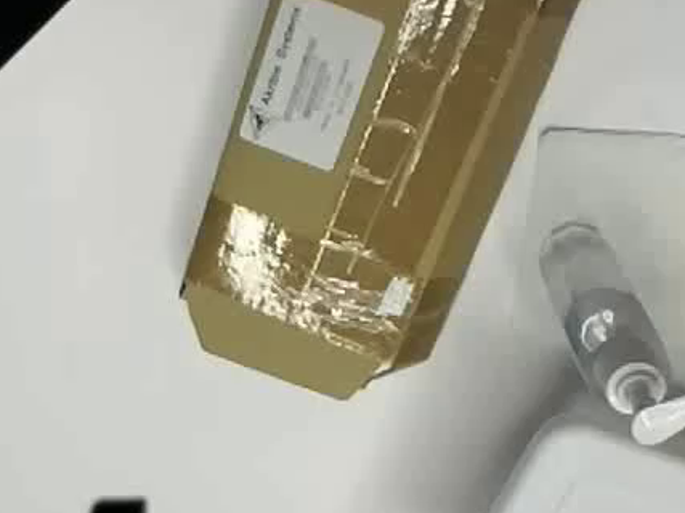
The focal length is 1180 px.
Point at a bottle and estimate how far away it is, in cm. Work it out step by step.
Pixel: (612, 331)
Opposite edges: (576, 365), (646, 309)
Apparent size = √((646 − 576)² + (365 − 309)²) = 90 px
Physical size ≈ 4.4 cm
Distance from the camera = focal length × physical size ÷ apparent size = 1180 × 4.4 ÷ 90 = 57.7 cm
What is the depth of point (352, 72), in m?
0.569
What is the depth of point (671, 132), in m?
0.619
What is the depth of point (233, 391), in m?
0.714
